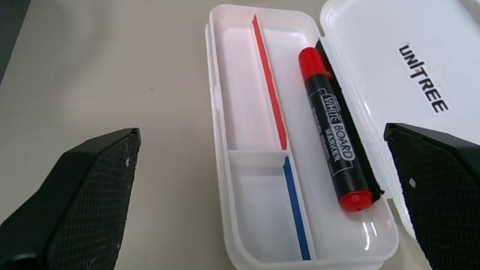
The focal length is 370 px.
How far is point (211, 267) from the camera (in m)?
0.183
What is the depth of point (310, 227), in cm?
19.9
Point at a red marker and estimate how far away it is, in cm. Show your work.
Pixel: (352, 189)
Edges: (320, 134), (345, 125)
Size in the image = √((345 - 320)² + (134 - 125)²) = 27 px
True size ≈ 1.6 cm
Depth = focal length · true size / size in the image = 370 · 1.6 / 27 = 21.9 cm
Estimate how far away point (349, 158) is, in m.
0.213
